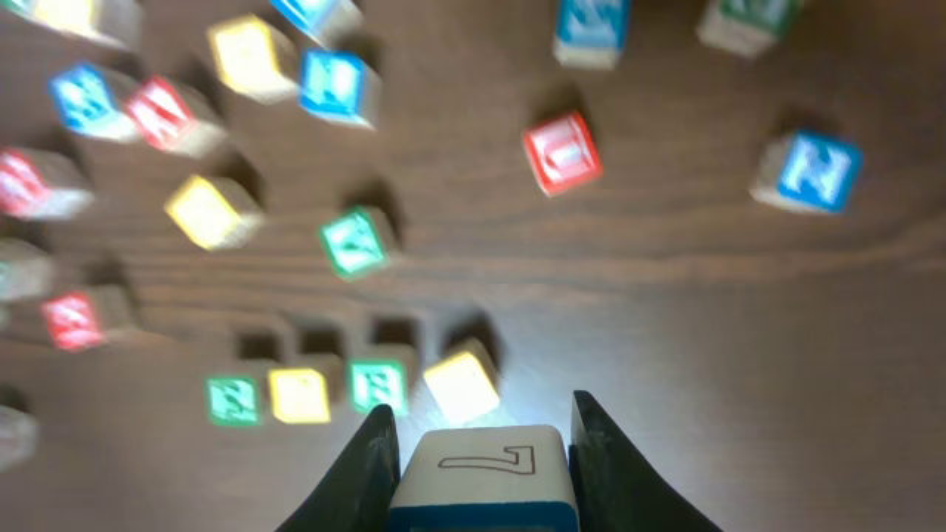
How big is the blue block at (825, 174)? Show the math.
Real span ≈ 3.2 cm
Edges: (784, 160), (852, 183)
Span in the image = √((852 - 784)² + (183 - 160)²) = 72 px
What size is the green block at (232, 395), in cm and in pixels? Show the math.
Real span ≈ 2.9 cm
Edges: (231, 377), (235, 426)
Span in the image = √((235 - 231)² + (426 - 377)²) = 49 px
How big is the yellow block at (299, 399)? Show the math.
Real span ≈ 3.1 cm
Edges: (298, 370), (301, 423)
Span in the image = √((301 - 298)² + (423 - 370)²) = 53 px
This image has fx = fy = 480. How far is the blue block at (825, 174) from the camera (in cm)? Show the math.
Distance from the camera = focal length × real span / span in the image = 480 × 3.2 / 72 = 21.3 cm
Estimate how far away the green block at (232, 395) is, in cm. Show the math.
Distance from the camera = focal length × real span / span in the image = 480 × 2.9 / 49 = 28.4 cm
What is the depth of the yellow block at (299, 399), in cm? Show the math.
Distance from the camera = focal length × real span / span in the image = 480 × 3.1 / 53 = 28.1 cm
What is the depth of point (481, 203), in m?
0.276
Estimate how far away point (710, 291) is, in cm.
26.4
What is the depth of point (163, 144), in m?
0.267
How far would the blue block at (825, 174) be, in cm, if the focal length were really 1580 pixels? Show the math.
Distance from the camera = focal length × real span / span in the image = 1580 × 3.2 / 72 = 70.2 cm
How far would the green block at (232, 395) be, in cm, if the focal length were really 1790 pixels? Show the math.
Distance from the camera = focal length × real span / span in the image = 1790 × 2.9 / 49 = 105.9 cm
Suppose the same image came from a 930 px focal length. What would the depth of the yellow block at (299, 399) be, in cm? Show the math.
Distance from the camera = focal length × real span / span in the image = 930 × 3.1 / 53 = 54.4 cm
